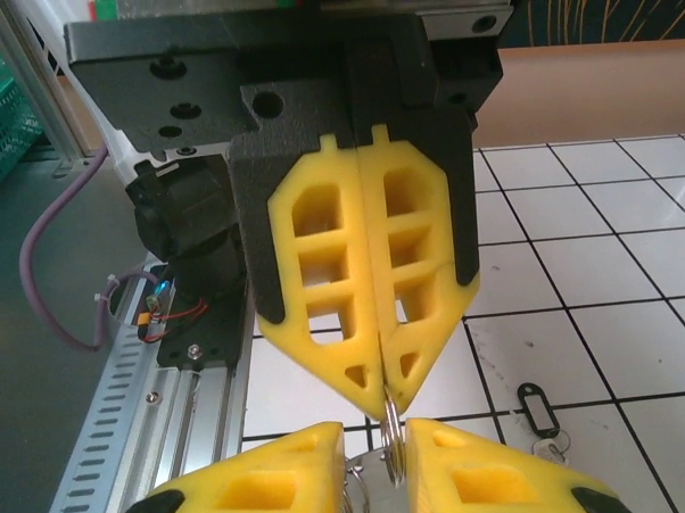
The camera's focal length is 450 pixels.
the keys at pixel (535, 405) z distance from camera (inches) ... 14.1
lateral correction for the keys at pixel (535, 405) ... right
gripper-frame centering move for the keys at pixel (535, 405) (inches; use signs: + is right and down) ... (5.3, 7.0)
